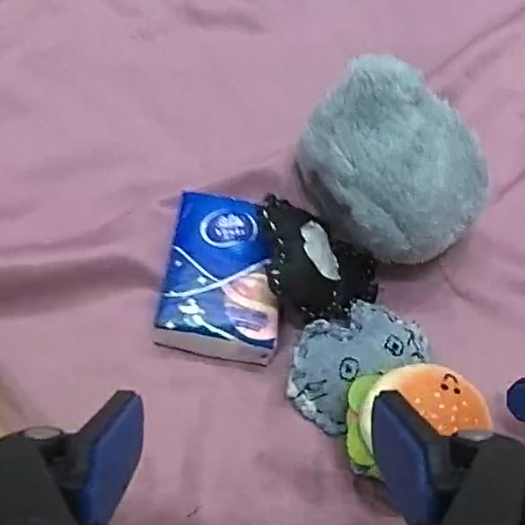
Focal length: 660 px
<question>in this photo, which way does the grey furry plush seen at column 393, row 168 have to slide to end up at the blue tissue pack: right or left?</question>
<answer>Left.</answer>
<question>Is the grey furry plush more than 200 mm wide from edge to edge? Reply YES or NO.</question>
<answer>NO.</answer>
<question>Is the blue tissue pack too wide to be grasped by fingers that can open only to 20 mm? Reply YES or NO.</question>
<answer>YES.</answer>
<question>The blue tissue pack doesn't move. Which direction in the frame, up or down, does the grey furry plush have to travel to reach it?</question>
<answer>Down.</answer>
